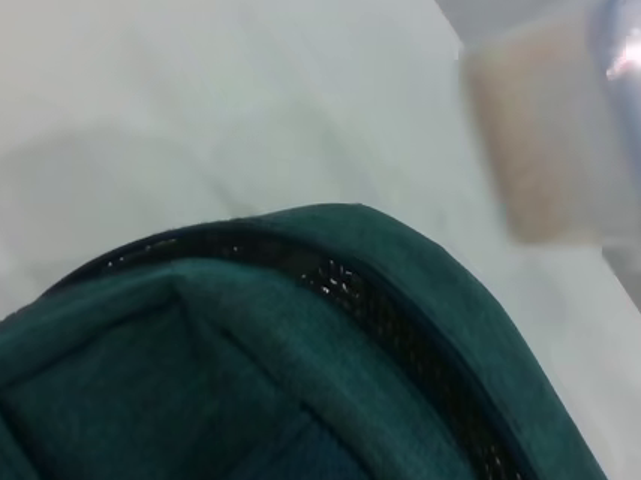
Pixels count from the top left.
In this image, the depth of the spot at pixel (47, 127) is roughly 42.5 cm.
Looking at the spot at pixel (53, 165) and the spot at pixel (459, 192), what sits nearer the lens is the spot at pixel (53, 165).
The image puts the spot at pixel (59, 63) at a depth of 45.5 cm.
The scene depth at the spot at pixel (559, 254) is 79.1 cm.
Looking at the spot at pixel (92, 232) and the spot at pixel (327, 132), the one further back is the spot at pixel (327, 132).
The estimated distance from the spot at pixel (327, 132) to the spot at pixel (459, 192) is 14.7 cm.
